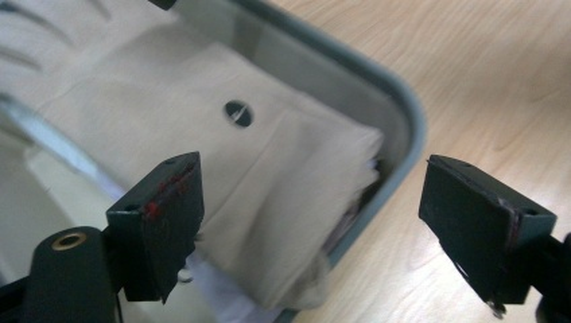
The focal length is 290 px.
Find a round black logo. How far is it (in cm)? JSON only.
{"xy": [239, 112], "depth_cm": 14.6}
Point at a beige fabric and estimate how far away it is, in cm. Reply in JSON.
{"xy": [117, 73], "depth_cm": 14.1}
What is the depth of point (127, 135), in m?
0.138
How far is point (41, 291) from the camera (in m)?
0.049
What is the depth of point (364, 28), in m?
0.281
